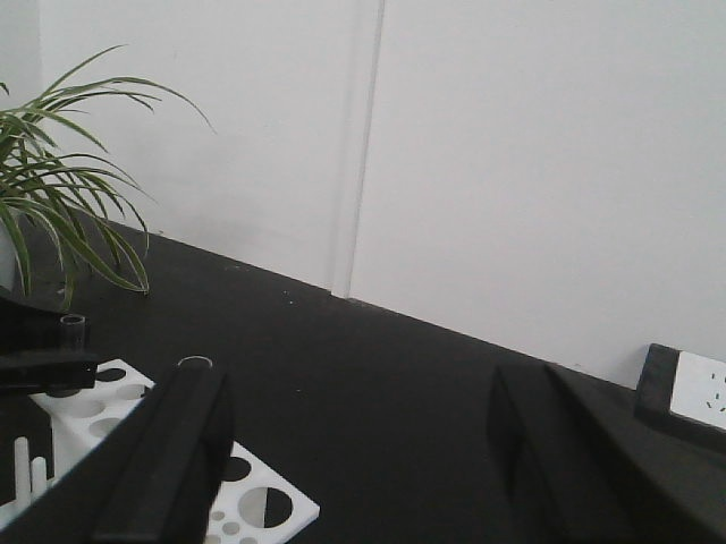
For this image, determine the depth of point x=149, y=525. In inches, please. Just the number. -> 2.7
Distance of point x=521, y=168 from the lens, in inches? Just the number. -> 28.7
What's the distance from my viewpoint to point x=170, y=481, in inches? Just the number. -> 3.1
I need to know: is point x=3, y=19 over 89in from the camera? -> no
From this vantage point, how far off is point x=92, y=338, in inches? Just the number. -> 26.3
